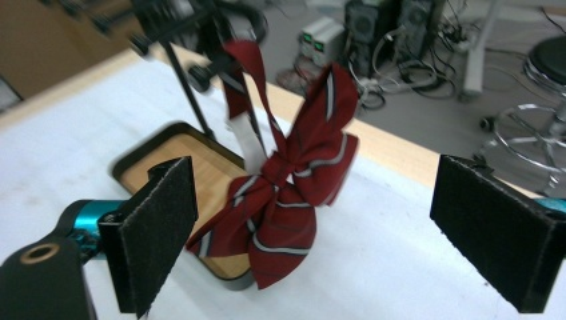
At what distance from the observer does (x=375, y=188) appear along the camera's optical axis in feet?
0.951

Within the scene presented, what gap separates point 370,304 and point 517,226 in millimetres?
182

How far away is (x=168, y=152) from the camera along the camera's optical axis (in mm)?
338

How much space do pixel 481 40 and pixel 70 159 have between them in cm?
170.9

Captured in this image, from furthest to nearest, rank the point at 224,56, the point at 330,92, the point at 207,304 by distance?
the point at 207,304, the point at 330,92, the point at 224,56

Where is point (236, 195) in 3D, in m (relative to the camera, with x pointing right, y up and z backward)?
(-0.026, -0.020, -0.164)

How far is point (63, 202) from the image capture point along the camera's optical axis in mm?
317

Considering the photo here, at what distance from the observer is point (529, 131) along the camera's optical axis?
1.088 metres

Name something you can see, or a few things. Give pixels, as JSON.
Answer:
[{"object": "dark red striped bow tie", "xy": [287, 200]}]

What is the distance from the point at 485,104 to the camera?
128.6 cm

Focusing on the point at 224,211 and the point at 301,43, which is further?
the point at 301,43

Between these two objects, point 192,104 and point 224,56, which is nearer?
point 224,56

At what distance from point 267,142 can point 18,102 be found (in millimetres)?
1872

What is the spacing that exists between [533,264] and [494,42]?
6.728 feet

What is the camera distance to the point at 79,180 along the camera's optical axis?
336 millimetres

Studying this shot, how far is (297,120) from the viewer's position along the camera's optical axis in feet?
0.499

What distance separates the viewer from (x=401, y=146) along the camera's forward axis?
0.347 meters

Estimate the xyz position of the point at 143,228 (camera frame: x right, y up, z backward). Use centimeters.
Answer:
(-3.2, -1.6, -6.6)
